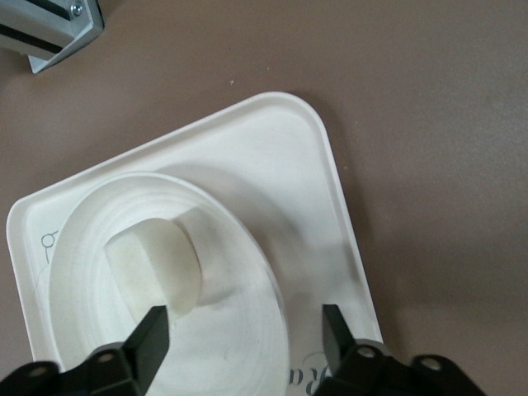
the round cream plate seen at x=247, y=239 depth estimate ... 8.0 inches
the pale bun seen at x=157, y=264 left-right offset relative to the gripper ... 2.2 inches to the left
the pale bun seen at x=157, y=264 vertical offset from gripper line, tool frame ... 0.7 inches up
wrist-cam gripper alignment to the rectangular rabbit tray seen at x=289, y=148 ... 1.0 inches to the right / 3.4 inches up
